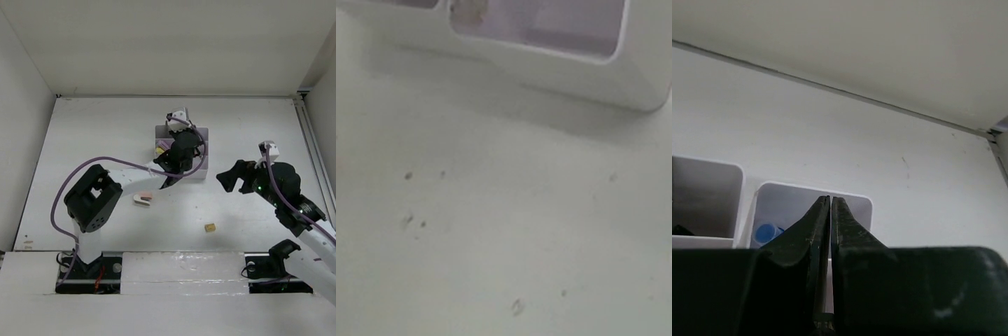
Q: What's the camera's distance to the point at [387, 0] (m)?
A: about 0.423 metres
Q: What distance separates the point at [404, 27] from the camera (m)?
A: about 0.383 metres
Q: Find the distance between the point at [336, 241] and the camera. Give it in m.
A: about 0.418 metres
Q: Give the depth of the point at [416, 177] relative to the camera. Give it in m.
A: about 0.400 metres
